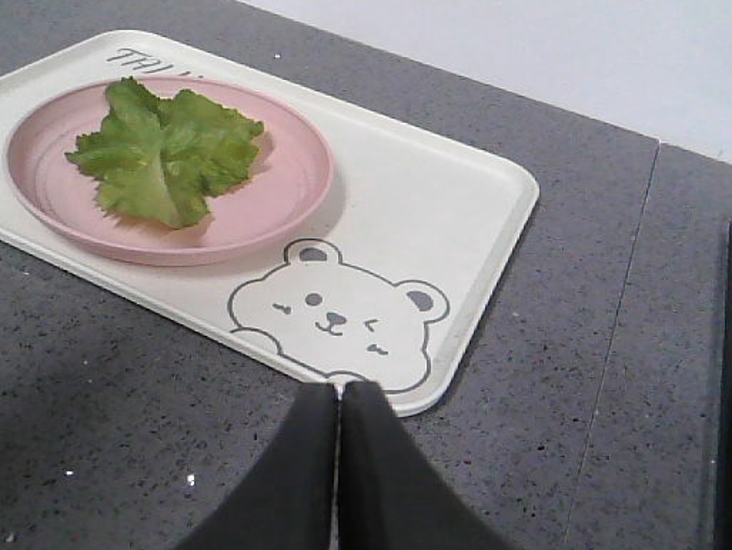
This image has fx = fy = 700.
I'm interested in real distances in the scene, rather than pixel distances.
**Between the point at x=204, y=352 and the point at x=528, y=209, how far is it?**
0.245 m

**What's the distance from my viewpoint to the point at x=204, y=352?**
0.351 m

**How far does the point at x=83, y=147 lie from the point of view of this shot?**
0.437 m

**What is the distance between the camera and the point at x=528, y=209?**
0.481 m

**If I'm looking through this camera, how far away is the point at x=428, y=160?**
0.526 m

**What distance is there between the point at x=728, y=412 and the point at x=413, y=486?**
0.349 m

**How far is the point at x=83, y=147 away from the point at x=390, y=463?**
0.405 m

